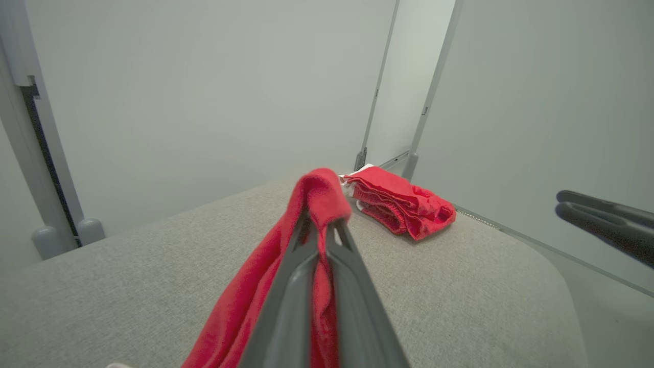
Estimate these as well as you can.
Query: What depth would a depth sensor at the camera report for point (510, 249)?
Result: roughly 0.38 metres
Query: Which one is more in the foreground, point (197, 76) or point (425, 349)?
Result: point (425, 349)
Query: Need the farther of point (426, 267) and point (287, 297) from the camera.
Result: point (426, 267)
Query: camera to point (343, 113) distance pls
Result: roughly 0.97 metres
Query: how about point (569, 127), is it farther than 0.31 metres from the camera
Result: yes
